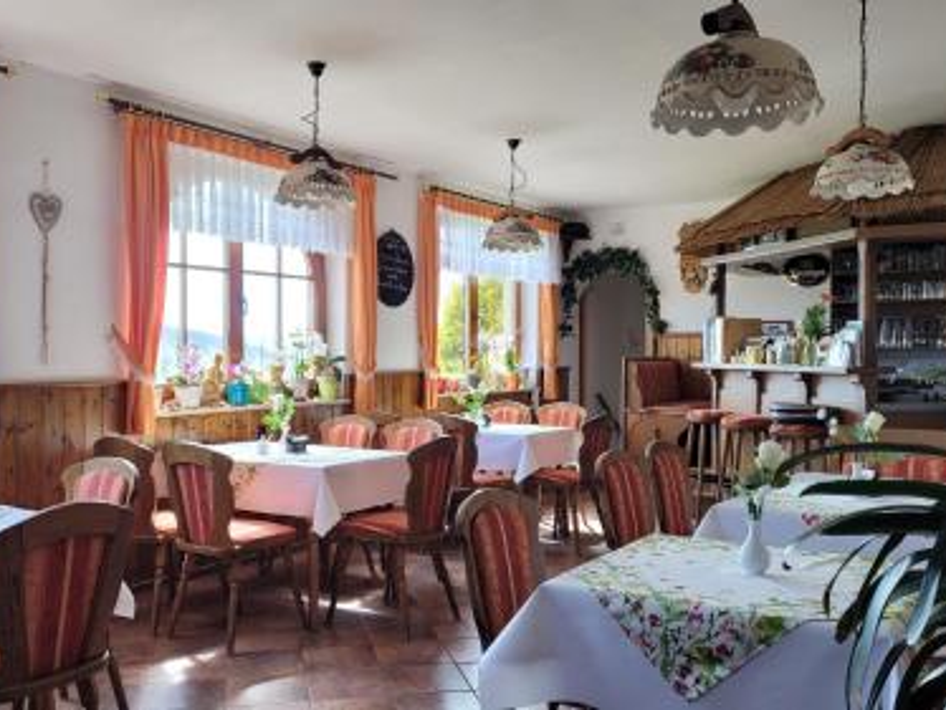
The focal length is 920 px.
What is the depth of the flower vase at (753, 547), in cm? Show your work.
Endpoints: (754, 519), (754, 576)
True size ≈ 15.9 cm
Size in pixels = 576 - 519 = 57 px
Depth = focal length · true size / size in pixels = 920 · 15.9 / 57 = 256.6 cm
